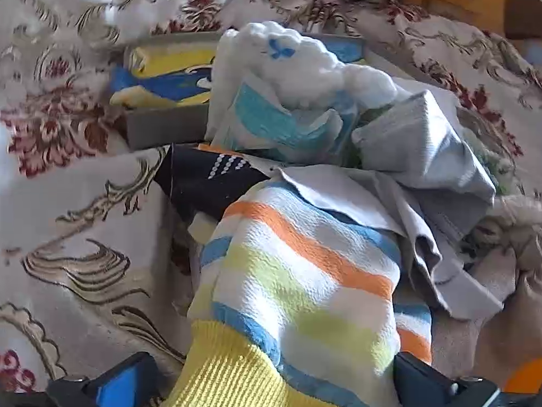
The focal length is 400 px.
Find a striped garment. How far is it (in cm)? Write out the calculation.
Pixel: (300, 313)
Edges: (192, 304), (394, 355)
Size in pixels = sqrt((394 - 192)**2 + (355 - 304)**2) = 208 px
True size ~ 7.8 cm
Depth = focal length * true size / size in pixels = 400 * 7.8 / 208 = 15.0 cm
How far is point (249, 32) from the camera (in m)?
0.225
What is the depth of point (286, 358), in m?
0.140
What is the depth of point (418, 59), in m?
0.479
